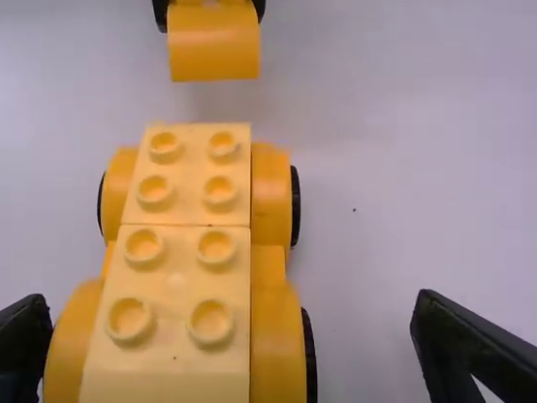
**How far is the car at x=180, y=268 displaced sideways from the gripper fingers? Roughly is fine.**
Left by 1 centimetre

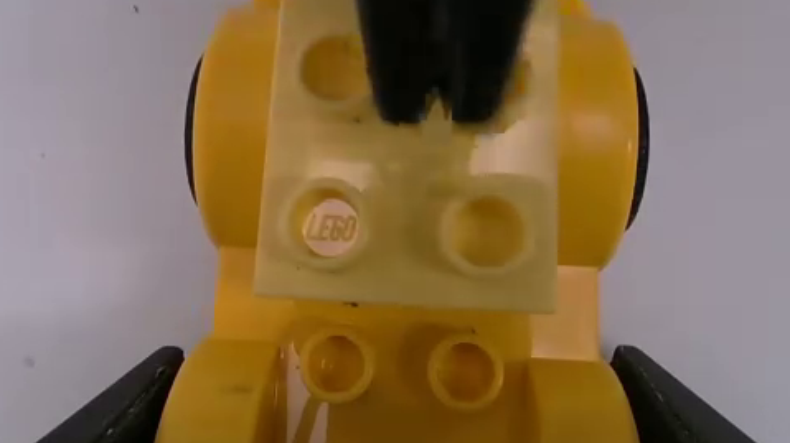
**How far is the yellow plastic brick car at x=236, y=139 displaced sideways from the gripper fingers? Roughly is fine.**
Left by 2 centimetres

